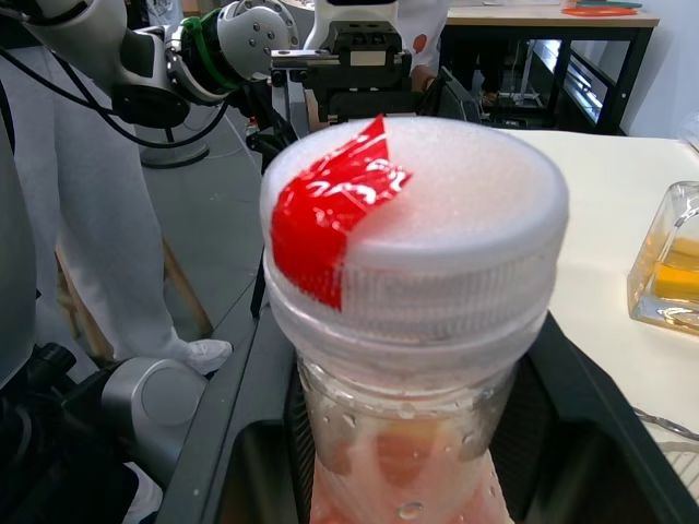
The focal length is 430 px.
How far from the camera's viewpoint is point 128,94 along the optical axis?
13.58 inches

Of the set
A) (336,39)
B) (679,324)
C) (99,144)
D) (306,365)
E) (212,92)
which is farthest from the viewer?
(99,144)

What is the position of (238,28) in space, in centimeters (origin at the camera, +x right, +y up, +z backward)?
(-8.5, 17.5, -32.4)

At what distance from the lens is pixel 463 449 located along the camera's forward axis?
0.224 ft

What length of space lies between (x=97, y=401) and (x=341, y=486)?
0.38 metres

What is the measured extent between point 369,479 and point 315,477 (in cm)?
1.1

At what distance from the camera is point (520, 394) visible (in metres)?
0.07

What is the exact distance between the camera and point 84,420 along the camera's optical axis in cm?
34.8

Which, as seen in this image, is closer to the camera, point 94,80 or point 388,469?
point 388,469

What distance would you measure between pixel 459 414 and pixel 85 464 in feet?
1.23

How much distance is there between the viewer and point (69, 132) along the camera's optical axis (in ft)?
2.26

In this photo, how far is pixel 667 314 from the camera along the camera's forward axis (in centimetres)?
29.9

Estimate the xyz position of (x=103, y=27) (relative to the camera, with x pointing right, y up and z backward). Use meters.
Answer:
(-0.178, 0.166, -0.306)

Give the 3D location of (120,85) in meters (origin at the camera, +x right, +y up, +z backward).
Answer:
(-0.183, 0.138, -0.340)

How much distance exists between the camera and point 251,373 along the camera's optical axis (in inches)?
2.52

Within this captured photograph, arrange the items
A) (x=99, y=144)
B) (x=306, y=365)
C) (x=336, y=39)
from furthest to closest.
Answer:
(x=99, y=144) > (x=336, y=39) > (x=306, y=365)

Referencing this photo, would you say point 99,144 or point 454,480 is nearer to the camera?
point 454,480

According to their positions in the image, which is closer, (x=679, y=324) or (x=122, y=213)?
(x=679, y=324)

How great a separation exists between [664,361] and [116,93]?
45.0 centimetres

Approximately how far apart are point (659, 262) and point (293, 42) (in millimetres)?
310

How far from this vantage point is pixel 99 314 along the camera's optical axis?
92.8cm

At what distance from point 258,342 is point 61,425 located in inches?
13.89

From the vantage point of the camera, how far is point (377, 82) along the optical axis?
0.21m
